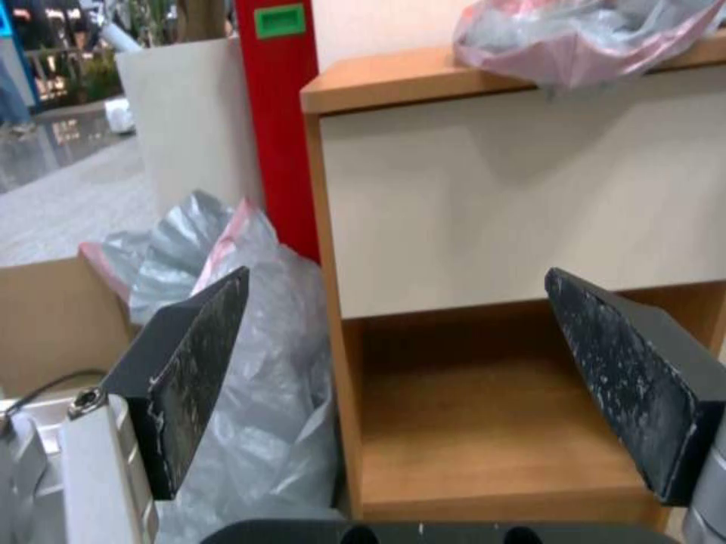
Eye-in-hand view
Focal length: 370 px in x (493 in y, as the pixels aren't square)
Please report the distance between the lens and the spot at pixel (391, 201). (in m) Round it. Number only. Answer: 0.32
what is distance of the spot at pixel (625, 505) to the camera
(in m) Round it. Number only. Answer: 0.45
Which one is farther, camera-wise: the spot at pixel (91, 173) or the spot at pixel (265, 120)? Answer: spot at pixel (91, 173)
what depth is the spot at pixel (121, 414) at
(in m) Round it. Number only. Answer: 0.07
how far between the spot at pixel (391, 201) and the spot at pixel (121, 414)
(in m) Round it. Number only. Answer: 0.26
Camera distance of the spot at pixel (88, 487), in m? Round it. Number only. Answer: 0.06
